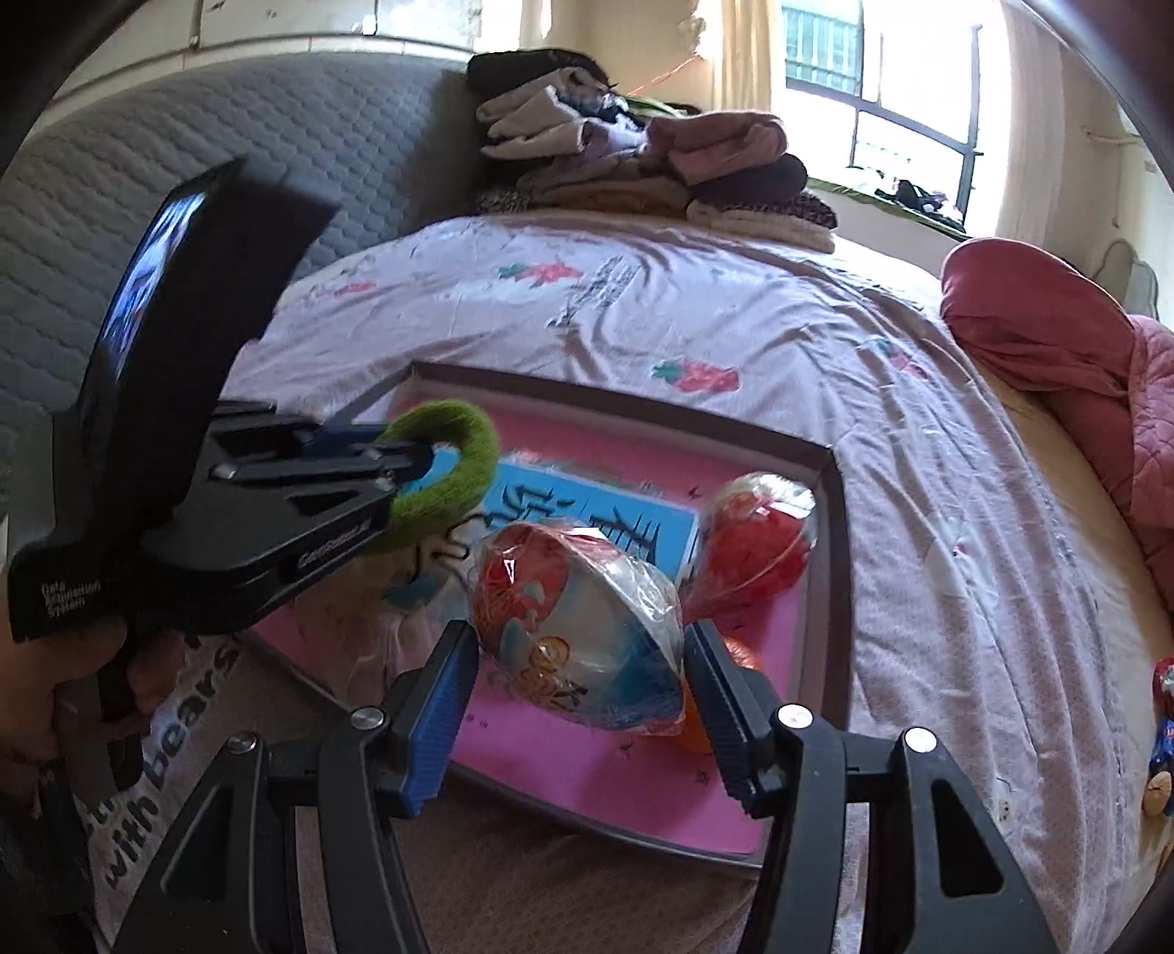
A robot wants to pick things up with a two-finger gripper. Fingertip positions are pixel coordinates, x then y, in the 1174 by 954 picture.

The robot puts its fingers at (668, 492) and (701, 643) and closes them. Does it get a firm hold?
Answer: No

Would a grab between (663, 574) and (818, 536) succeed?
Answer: Yes

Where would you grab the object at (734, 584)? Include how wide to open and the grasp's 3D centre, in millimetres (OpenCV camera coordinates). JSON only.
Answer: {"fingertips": [[677, 525], [820, 590]], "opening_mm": 72, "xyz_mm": [73, 19, 189]}

